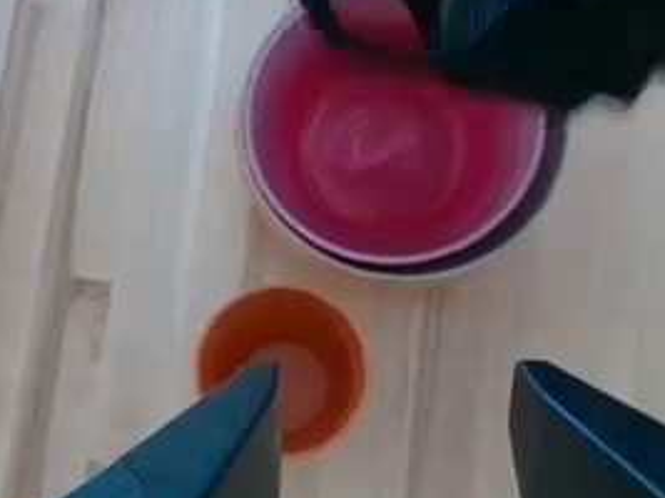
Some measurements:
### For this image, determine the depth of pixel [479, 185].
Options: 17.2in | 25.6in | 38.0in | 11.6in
17.2in

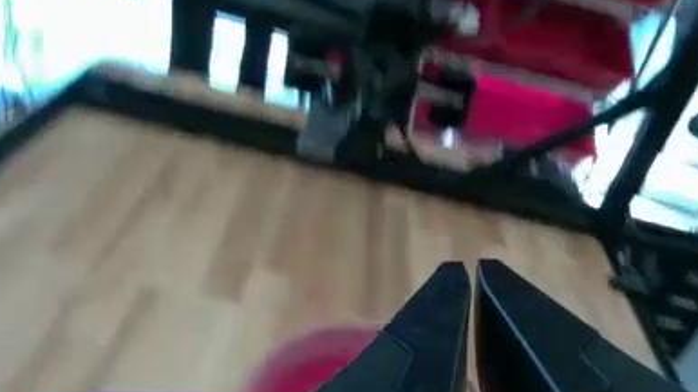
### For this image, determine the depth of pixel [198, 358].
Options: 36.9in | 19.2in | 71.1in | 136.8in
19.2in

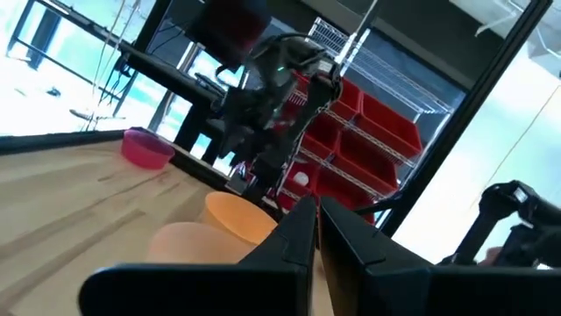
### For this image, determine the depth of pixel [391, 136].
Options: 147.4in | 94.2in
94.2in

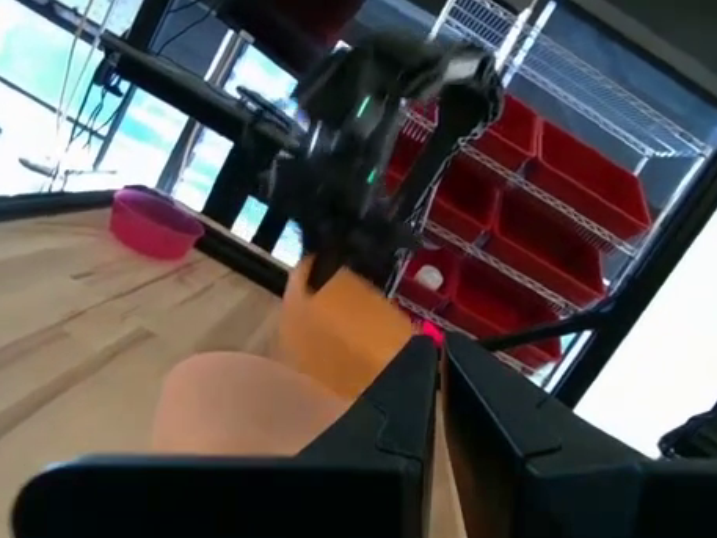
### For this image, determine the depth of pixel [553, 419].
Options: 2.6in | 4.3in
2.6in

